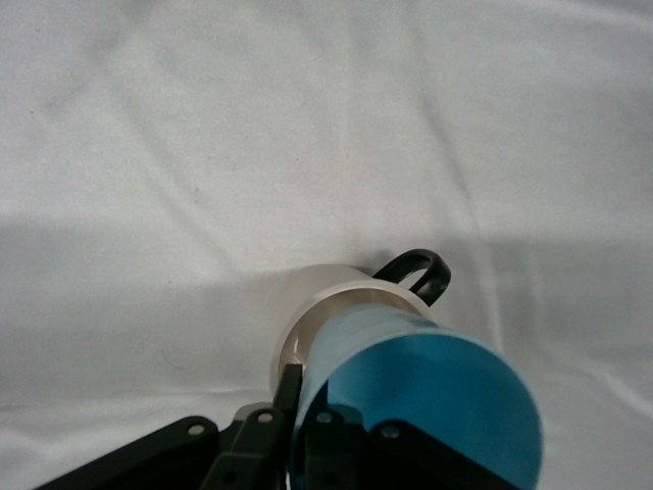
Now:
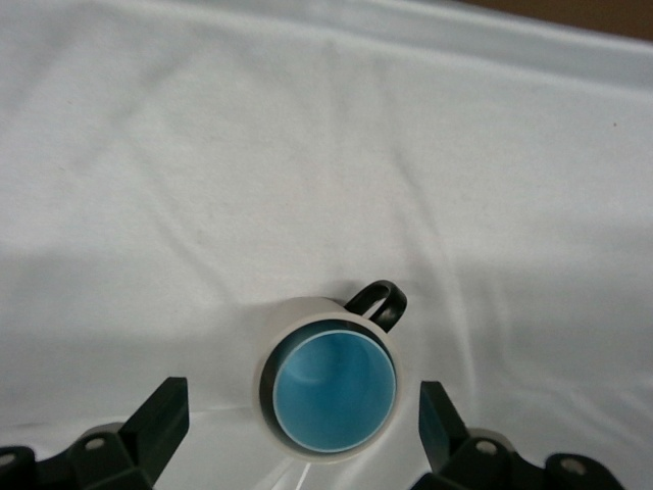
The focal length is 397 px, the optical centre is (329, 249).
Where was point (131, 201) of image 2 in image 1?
[115, 153]
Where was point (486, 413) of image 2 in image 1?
hidden
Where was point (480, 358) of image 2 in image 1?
[510, 337]
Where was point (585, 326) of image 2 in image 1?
[626, 302]
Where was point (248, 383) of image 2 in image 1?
[253, 363]
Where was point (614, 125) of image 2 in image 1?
out of view
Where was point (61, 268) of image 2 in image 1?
[35, 231]
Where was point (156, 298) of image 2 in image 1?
[147, 266]
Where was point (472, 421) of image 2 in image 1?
hidden
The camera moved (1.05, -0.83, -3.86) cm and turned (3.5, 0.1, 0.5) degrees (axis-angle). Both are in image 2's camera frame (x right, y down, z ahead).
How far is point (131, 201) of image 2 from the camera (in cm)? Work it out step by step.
Same point in image 1: (115, 153)
Lens distortion: small
Corrected for the turn = (115, 153) rotated by (-3.5, -0.1, -0.5) degrees = (116, 180)
Shift in y = 180 - 201 = -21 px
Pixels from centre = 180 - 249 = -69 px
Depth = (focal length * move down - pixels from centre * move ahead) / shift = (397 * (-0.83) - (-69) * (-3.86)) / (-21) = (-329.51 - 266.34) / (-21) = -595.85 / (-21) = 28.4 cm
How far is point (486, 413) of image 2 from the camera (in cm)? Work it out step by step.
Same point in image 1: hidden, so can't triangulate
Depth by eye ~ 34.0 cm
